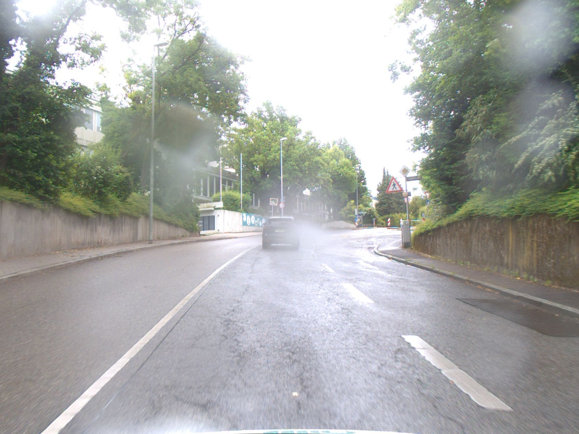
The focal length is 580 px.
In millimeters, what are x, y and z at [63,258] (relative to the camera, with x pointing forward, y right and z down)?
(18601, -7231, 1278)

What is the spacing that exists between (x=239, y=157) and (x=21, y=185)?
53849 millimetres

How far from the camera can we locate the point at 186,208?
47276 mm

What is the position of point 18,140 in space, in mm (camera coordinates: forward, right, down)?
(20329, -9516, -2565)

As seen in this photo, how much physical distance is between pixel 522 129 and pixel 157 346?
10358 millimetres

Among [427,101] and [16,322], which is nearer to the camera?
[16,322]

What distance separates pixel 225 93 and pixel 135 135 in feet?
30.8

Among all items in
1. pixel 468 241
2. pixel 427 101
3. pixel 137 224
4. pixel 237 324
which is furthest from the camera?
pixel 137 224

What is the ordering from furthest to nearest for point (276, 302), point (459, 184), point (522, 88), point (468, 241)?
point (459, 184)
point (468, 241)
point (522, 88)
point (276, 302)

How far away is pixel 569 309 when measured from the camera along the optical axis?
993 centimetres

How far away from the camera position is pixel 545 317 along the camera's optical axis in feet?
30.7

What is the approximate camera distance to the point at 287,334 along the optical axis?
311 inches

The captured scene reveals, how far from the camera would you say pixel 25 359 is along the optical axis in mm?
6249

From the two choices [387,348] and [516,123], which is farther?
[516,123]

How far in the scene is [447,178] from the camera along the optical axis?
21.4m

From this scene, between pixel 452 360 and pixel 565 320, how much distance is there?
3682 mm

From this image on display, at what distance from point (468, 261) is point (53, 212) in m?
15.0

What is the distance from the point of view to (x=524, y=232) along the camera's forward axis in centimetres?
1455

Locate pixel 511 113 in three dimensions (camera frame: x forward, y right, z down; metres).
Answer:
(14.41, 5.45, -2.42)

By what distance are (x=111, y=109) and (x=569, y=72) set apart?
1615 inches

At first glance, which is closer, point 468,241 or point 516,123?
point 516,123

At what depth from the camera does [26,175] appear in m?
20.6

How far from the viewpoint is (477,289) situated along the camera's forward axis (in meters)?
13.1
